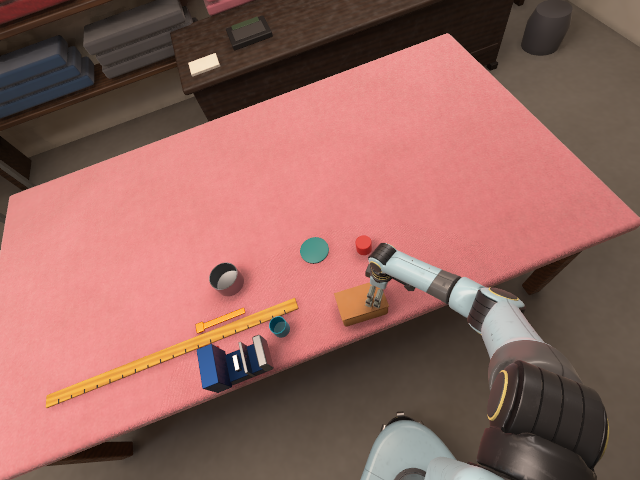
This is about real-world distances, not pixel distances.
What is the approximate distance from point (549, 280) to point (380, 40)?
1.76 meters

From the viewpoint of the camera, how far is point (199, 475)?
1.73 metres

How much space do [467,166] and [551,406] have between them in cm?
123.5

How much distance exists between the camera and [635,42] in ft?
8.80

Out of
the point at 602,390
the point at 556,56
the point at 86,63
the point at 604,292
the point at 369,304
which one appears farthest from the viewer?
the point at 556,56

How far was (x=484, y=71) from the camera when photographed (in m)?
1.72

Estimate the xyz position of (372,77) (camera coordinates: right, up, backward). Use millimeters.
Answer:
(273, 844, -1824)

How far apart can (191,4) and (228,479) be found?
3.14 metres

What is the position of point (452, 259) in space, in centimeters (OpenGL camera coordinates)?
(47.9, -7.1, -127.0)

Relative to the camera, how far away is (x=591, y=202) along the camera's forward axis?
4.242 feet

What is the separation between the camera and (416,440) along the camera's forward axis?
1.44m

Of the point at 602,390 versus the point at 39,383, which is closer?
the point at 39,383

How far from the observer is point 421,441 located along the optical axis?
143.8cm

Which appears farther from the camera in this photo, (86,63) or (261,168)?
(86,63)

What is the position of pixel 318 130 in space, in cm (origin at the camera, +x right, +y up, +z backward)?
(-0.7, 53.0, -169.8)

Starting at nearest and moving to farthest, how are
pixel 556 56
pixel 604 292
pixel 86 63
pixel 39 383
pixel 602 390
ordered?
1. pixel 39 383
2. pixel 602 390
3. pixel 604 292
4. pixel 86 63
5. pixel 556 56

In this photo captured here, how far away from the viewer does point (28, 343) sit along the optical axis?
4.519 ft

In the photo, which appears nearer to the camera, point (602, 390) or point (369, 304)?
point (369, 304)

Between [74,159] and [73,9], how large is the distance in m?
1.35

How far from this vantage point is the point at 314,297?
4.209 feet

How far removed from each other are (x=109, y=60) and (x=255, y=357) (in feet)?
7.95

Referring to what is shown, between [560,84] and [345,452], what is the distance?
288.9 centimetres

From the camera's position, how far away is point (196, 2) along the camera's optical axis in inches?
104.44
